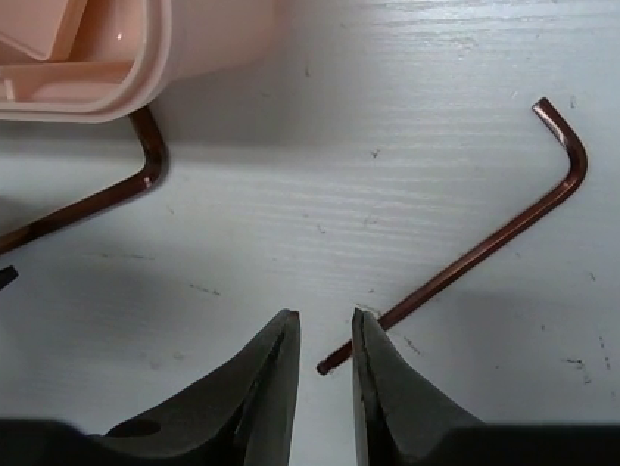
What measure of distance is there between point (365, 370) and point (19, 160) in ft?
0.789

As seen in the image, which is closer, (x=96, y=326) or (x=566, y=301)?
(x=566, y=301)

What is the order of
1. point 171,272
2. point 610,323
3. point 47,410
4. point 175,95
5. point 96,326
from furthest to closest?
point 47,410 > point 96,326 > point 171,272 > point 175,95 > point 610,323

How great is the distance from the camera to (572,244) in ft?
0.702

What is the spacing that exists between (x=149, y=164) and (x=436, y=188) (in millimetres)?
123

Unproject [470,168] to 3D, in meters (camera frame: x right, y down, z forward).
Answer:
(0.062, -0.024, 0.219)

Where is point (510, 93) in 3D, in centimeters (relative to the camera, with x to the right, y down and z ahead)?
(7.3, -5.1, 20.8)

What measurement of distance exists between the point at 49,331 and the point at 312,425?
147 mm

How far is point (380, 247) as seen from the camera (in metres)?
0.238

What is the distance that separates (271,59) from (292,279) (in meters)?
0.092

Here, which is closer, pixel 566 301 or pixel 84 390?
pixel 566 301

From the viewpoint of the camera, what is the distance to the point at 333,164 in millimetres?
236

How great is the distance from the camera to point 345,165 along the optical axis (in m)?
0.234

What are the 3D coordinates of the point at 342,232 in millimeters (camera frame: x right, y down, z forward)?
(14, 0, 242)

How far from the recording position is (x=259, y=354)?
11.0 centimetres

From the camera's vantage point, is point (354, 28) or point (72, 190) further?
point (72, 190)

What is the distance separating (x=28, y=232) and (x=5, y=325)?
0.201 ft

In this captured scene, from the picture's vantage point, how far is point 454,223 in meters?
0.226

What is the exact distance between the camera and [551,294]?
221mm

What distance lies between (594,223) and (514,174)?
1.37 inches

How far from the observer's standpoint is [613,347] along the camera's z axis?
219 mm

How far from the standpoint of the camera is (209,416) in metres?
0.081

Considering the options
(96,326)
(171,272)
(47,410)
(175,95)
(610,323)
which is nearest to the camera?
(610,323)
